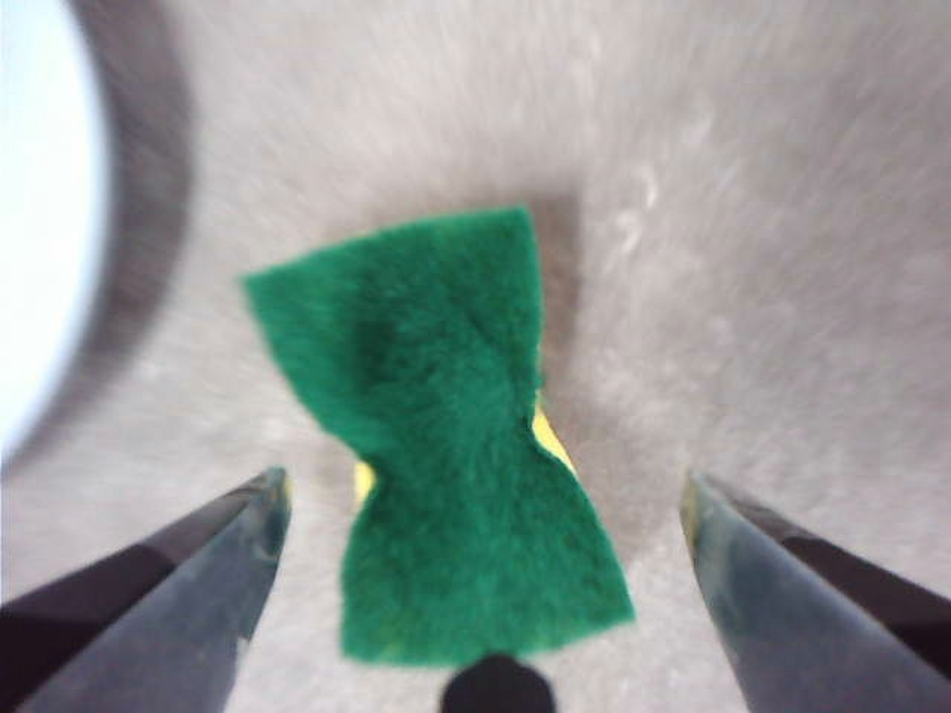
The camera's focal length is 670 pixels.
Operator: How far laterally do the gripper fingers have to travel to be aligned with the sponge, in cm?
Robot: left 0.9
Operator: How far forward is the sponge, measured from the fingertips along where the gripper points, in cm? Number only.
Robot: 1.8
